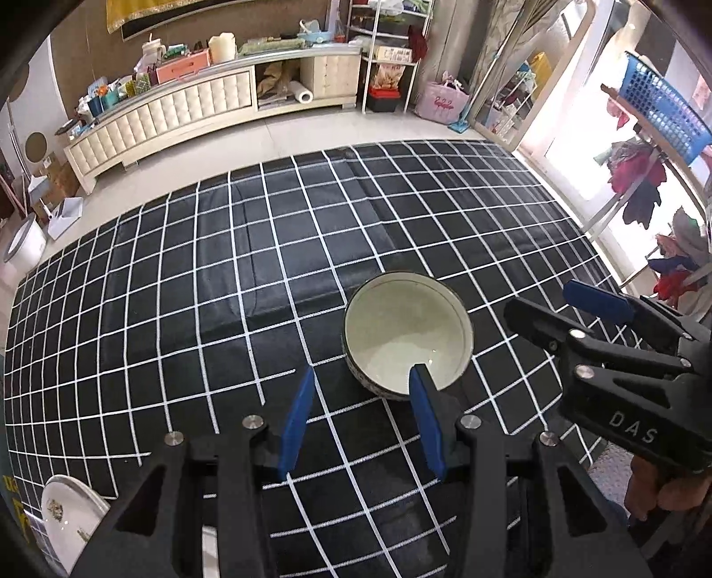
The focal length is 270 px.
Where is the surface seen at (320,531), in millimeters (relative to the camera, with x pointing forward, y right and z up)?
(165, -34, -196)

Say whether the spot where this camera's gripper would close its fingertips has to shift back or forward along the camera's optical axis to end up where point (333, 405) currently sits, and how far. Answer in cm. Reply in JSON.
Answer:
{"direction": "forward", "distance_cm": 9.2}

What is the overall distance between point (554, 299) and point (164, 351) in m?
0.476

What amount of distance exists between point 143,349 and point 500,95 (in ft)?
8.363

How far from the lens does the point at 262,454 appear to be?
0.064 m

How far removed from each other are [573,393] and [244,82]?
158.3cm

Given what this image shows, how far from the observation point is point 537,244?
354mm

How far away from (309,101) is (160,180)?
89.9cm

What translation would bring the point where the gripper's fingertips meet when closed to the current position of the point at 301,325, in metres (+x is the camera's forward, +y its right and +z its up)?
(0.124, -0.056, 0.009)

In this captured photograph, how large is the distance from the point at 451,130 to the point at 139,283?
176.1cm

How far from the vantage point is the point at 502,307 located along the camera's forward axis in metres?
0.291

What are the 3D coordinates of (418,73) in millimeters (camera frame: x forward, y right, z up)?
(1214, 355, 1370)

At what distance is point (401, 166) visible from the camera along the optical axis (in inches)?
15.59

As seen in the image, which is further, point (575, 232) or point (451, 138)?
point (451, 138)

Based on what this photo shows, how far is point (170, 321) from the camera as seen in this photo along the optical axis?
0.237m

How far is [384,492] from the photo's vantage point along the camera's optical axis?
0.619 feet

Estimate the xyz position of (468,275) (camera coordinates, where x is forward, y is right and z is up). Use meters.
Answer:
(0.306, 0.128, 0.027)

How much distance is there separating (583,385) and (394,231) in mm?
285

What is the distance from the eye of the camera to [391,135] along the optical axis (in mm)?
1262

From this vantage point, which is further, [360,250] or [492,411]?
[360,250]

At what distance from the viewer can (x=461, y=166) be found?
425mm

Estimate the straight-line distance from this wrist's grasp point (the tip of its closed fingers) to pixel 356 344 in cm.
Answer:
9.2

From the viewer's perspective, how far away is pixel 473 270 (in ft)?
1.019

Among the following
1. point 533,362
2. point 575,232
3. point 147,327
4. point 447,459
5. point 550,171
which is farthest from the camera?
point 550,171

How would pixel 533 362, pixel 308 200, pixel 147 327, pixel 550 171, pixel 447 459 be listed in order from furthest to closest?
pixel 550 171
pixel 308 200
pixel 533 362
pixel 147 327
pixel 447 459

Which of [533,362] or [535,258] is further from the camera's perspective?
[535,258]

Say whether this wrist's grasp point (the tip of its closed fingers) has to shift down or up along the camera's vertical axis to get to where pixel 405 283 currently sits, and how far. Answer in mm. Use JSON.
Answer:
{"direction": "up", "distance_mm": 47}
